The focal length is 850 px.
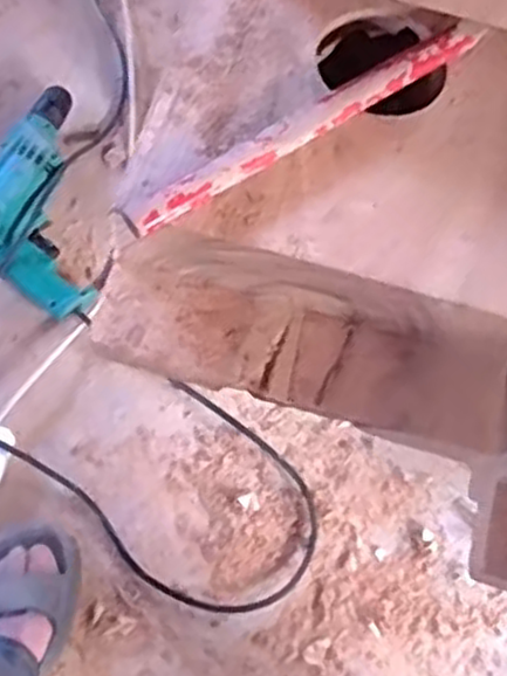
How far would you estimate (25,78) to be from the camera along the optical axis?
1.076 metres

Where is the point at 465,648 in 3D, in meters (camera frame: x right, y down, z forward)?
(0.212, 0.310, 0.889)

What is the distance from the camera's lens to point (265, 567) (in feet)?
2.909

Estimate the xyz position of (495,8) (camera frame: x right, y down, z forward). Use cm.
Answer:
(7.3, -9.9, 25.1)

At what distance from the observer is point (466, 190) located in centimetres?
26.8

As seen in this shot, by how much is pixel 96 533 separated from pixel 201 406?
174mm

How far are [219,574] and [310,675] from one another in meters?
0.129

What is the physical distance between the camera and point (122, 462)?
91.1 centimetres

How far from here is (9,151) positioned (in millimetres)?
959

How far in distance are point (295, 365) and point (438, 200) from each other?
0.069 m

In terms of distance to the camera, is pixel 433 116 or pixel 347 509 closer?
pixel 433 116

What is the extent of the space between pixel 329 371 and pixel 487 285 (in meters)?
0.057

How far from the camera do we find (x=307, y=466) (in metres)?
0.929

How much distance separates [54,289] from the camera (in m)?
0.942

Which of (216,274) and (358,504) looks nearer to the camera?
(216,274)

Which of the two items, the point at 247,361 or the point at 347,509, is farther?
the point at 347,509

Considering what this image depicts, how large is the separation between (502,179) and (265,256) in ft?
0.267

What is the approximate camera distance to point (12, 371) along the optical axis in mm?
920

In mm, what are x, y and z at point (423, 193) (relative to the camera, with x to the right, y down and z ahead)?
(53, -46, 266)

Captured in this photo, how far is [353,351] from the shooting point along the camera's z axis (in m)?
0.282

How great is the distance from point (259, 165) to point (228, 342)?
0.192ft
